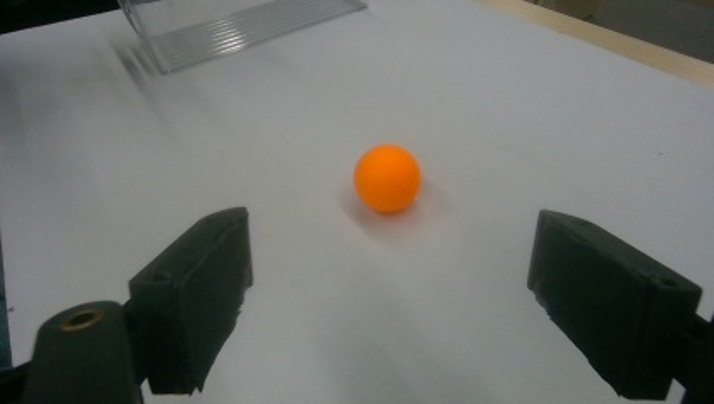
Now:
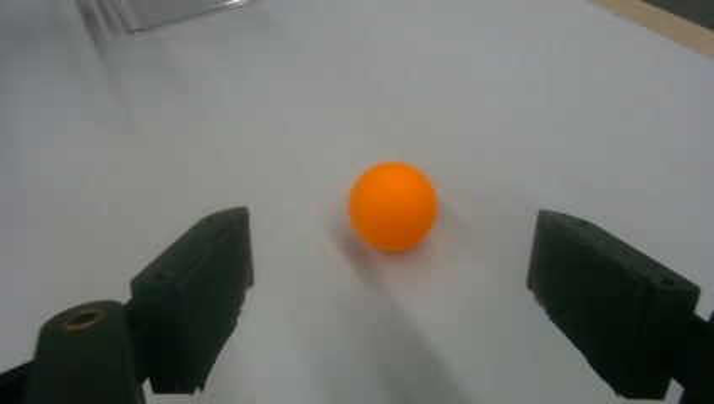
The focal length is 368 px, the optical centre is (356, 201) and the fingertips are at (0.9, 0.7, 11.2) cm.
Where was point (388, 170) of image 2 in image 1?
[383, 151]
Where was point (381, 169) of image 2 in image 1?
[378, 150]
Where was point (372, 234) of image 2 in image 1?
[371, 201]
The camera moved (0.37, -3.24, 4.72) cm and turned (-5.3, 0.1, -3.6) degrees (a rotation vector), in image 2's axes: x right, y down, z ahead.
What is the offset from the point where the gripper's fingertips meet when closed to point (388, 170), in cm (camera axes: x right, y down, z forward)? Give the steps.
Match in image 1: (383, 151)
Lens distortion: small
Without the rotation = (383, 151) rotated by (5.3, -0.1, 3.6) degrees = (387, 118)
Parallax in y = 118 − 170 = -52 px
Pixels from centre = 118 − 201 = -83 px
Depth = (focal length × move down − pixels from centre × move ahead) / parallax = (368 × (-3.24) − (-83) × 4.72) / (-52) = (-1192.32 − (-391.76)) / (-52) = -800.56 / (-52) = 15.4 cm
Right of the camera = (x − centre x) × depth / focal length = (388 − 356) × 15.4 / 368 = 1.3 cm
Down from the camera = (y − centre y) × depth / focal length = (170 − 201) × 15.4 / 368 = -1.3 cm
From the fingertips = (right, down, depth) − fingertips = (1.3, -1.3, 15.4) − (0.9, 0.7, 11.2) = (0.4, -2.0, 4.2) cm
Between the fingers? no
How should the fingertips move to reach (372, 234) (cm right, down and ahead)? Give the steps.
Match in image 1: (371, 201)
Lens distortion: small
Without the rotation = (371, 201) rotated by (5.3, -0.1, 3.6) degrees = (371, 168)
Parallax in y = 168 − 234 = -66 px
Pixels from centre = 168 − 201 = -33 px
Depth = (focal length × move down − pixels from centre × move ahead) / parallax = (368 × (-3.24) − (-33) × 4.72) / (-66) = (-1192.32 − (-155.76)) / (-66) = -1036.56 / (-66) = 15.7 cm
Right of the camera = (x − centre x) × depth / focal length = (372 − 356) × 15.7 / 368 = 0.7 cm
Down from the camera = (y − centre y) × depth / focal length = (234 − 201) × 15.7 / 368 = 1.4 cm
From the fingertips = (right, down, depth) − fingertips = (0.7, 1.4, 15.7) − (0.9, 0.7, 11.2) = (-0.2, 0.7, 4.5) cm
Between the fingers? no
